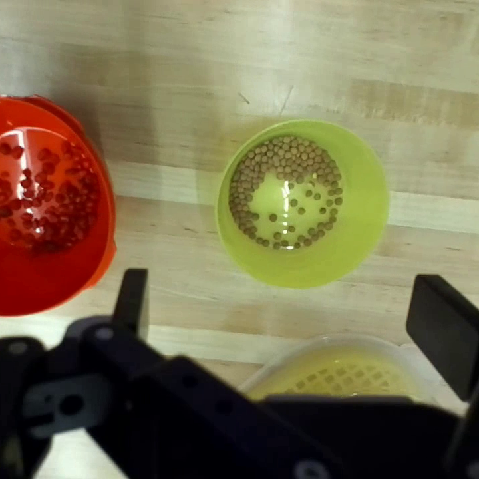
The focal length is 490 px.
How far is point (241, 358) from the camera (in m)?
0.415
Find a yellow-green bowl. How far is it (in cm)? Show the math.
Location: (309, 267)
Opposite edges: (219, 192), (387, 216)
Apparent span = √((387 - 219)² + (216 - 192)²) = 170 px
Actual span ≈ 11.9 cm
Depth = focal length · actual span / apparent span = 490 · 11.9 / 170 = 34.3 cm
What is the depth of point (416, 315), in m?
0.158
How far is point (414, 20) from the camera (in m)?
0.345
